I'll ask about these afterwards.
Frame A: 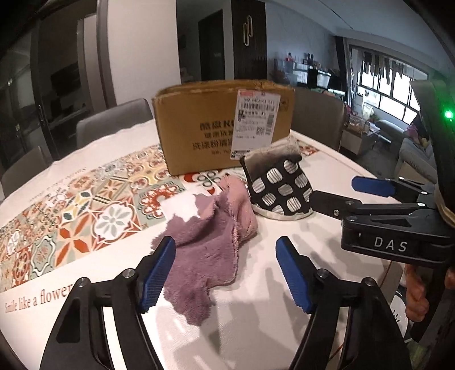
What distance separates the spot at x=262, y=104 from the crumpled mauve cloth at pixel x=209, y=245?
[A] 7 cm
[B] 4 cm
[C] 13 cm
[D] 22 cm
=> D
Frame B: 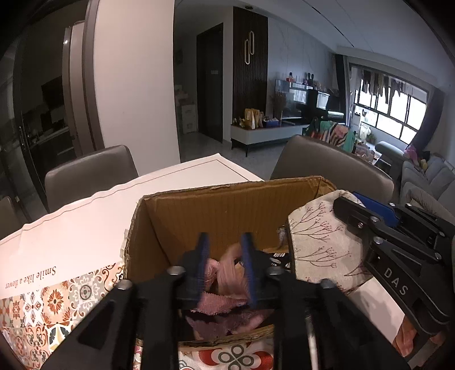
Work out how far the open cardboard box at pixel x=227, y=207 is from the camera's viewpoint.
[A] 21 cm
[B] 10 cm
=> A
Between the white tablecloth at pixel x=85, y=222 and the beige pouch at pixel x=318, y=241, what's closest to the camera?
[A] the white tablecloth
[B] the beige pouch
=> B
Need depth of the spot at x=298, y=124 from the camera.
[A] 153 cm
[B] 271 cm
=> B
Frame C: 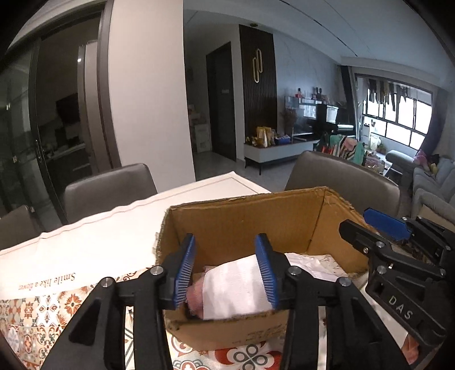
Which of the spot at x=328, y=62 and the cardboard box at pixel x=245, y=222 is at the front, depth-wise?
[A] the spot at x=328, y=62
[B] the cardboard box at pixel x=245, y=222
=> B
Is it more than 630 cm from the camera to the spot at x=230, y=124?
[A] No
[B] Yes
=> A
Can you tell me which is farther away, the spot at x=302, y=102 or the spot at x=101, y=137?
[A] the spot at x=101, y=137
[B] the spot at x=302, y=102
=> B
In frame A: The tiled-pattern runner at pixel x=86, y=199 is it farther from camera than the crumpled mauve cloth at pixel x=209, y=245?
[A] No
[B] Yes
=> B
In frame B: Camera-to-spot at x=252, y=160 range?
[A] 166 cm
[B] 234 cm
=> B
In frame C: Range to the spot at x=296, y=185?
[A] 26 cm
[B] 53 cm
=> B
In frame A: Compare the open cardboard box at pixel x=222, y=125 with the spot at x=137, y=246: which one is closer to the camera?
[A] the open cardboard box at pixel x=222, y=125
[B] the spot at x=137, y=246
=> B
